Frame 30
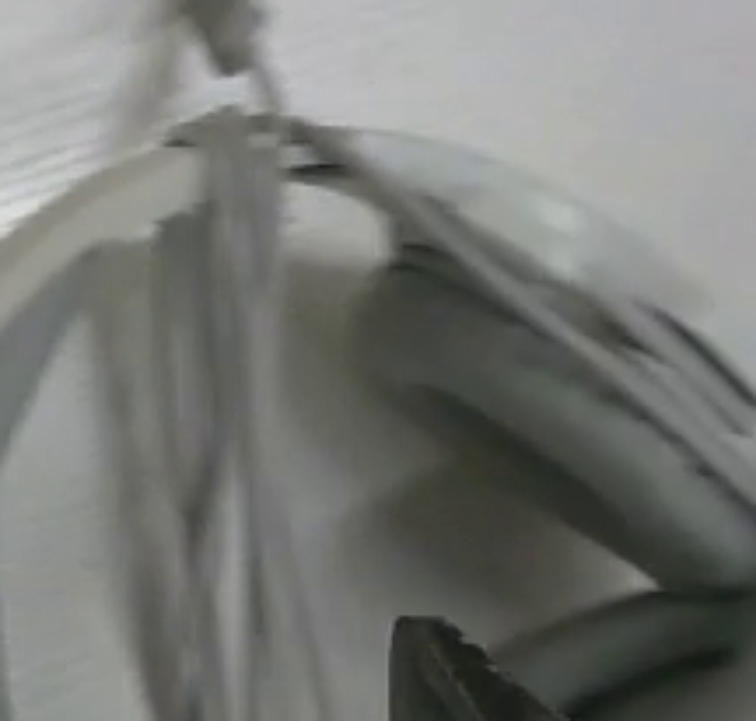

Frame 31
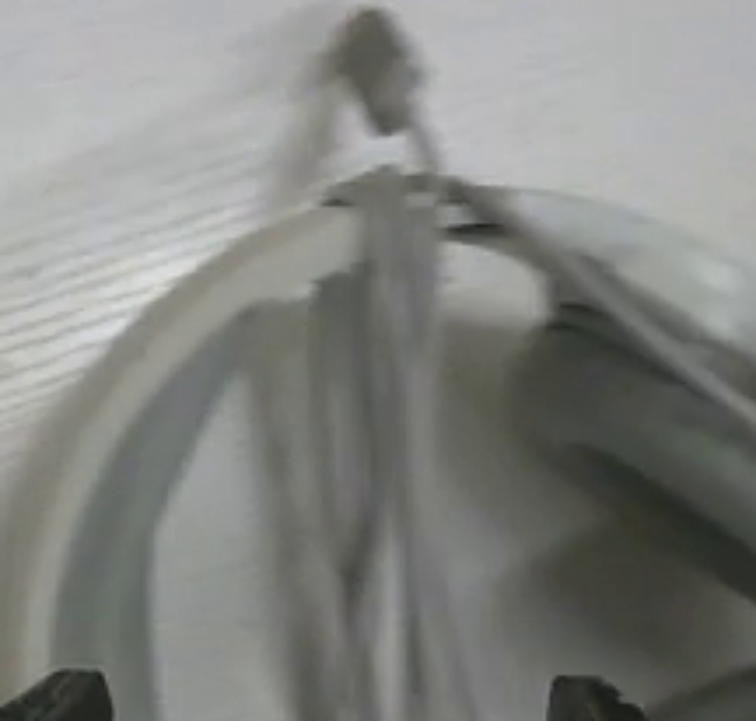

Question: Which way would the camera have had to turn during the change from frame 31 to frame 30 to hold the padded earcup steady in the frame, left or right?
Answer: left

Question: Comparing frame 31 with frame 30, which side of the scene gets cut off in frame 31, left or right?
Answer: right

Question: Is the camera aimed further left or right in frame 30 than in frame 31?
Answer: right

